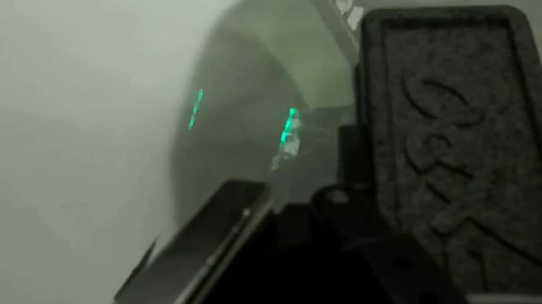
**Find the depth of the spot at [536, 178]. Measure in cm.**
The depth is 14.1 cm.

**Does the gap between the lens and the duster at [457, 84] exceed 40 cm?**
No

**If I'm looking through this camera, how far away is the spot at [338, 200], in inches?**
It's about 4.8 in away.

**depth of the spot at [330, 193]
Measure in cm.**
The depth is 12.5 cm.

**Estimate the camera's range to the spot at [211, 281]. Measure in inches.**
I'd say 4.0 in.

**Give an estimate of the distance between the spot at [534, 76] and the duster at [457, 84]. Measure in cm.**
Approximately 2.1 cm.

